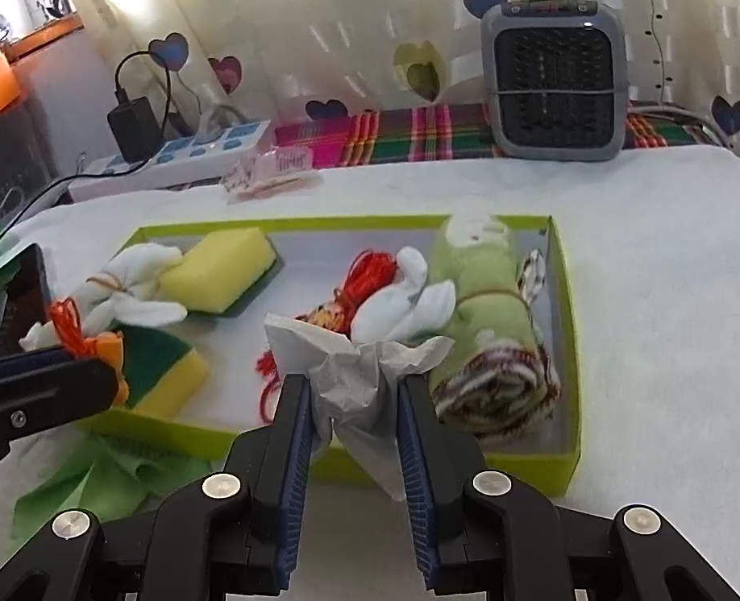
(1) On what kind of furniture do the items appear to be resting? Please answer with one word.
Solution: Table
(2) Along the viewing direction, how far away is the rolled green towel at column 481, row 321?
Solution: roughly 190 mm
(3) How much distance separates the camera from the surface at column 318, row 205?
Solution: roughly 376 mm
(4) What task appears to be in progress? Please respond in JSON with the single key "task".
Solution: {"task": "moving a crumpled white tissue with a gripper at a shallow box of soft items"}
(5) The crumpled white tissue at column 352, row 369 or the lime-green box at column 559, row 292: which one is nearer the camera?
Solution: the crumpled white tissue
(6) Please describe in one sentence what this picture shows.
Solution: A black gripper holds a crumpled white tissue in front of a shallow box with lime-green edges that contains sponges, rolled cloth and other soft items, with a small grey appliance and a power strip in the background.
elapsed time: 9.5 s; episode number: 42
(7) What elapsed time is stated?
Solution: 9.5 seconds
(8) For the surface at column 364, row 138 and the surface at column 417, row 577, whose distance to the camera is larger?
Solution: the surface at column 364, row 138
